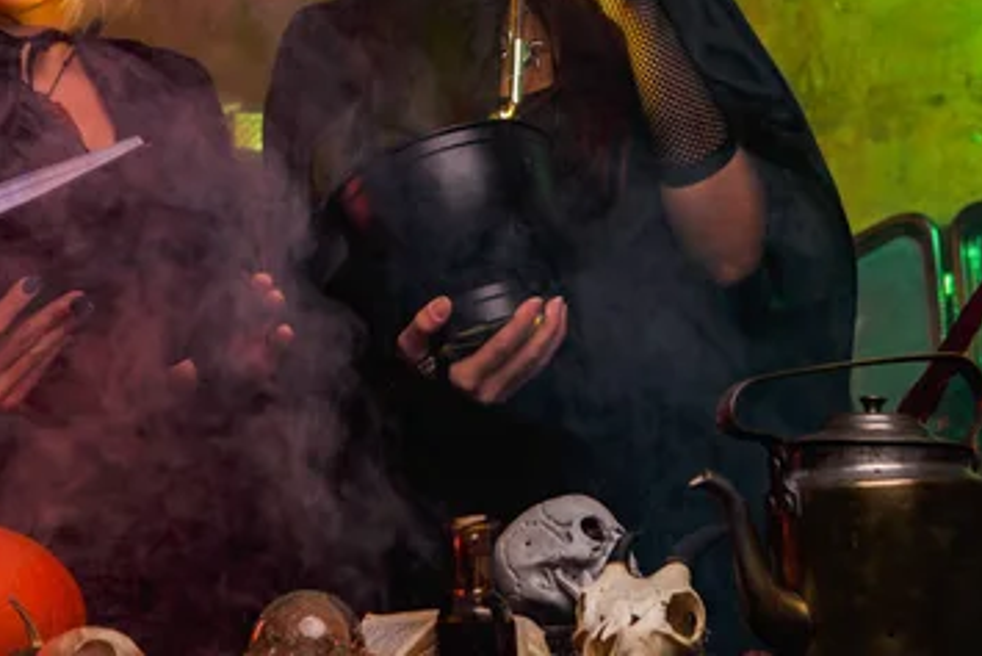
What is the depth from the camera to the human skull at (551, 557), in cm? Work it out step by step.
Edges: (587, 495), (515, 609)
Actual span across the line of sight ≈ 14.3 cm
Apparent span = √((587 - 515)² + (609 - 495)²) = 135 px
Focal length ≈ 2180 px
Depth = focal length × actual span / apparent span = 2180 × 14.3 / 135 = 230.9 cm
